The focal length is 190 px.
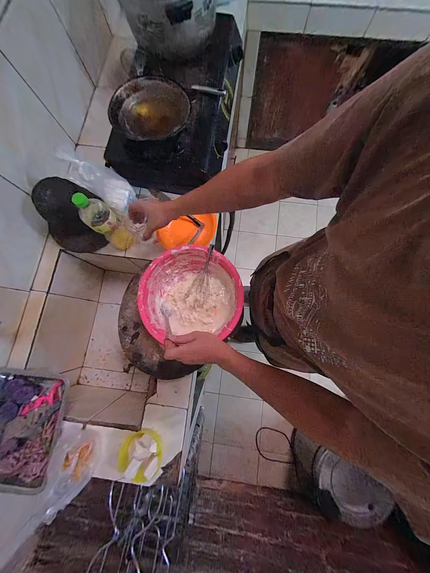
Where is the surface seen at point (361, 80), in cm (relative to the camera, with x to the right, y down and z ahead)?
(82.7, -116.1, 109.6)

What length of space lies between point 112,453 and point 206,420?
85.5cm

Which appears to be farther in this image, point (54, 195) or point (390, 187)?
point (54, 195)

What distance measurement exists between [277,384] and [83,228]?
713 mm

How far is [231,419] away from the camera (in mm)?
1320

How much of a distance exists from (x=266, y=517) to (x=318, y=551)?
234mm

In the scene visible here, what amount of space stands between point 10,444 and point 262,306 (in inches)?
32.27

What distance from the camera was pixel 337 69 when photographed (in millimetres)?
1068

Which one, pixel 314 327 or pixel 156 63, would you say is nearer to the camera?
pixel 314 327

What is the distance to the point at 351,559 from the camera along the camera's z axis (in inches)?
33.34

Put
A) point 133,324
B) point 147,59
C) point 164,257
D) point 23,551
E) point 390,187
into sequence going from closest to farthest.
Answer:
point 390,187 < point 164,257 < point 133,324 < point 147,59 < point 23,551

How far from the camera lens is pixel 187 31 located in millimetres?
588

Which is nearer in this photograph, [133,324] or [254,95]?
[133,324]

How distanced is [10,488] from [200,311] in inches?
27.06

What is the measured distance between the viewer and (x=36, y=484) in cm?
52.3

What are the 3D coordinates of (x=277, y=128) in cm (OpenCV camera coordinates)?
(46.1, -115.8, 142.4)

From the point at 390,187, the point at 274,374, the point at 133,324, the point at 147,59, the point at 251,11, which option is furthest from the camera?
the point at 251,11

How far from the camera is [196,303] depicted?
0.536 metres

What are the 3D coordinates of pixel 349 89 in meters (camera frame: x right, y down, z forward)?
(0.799, -1.165, 1.151)

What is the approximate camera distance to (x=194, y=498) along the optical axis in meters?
1.030

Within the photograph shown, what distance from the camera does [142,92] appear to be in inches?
23.49

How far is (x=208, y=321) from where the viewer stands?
544mm

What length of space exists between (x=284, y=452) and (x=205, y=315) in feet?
4.062
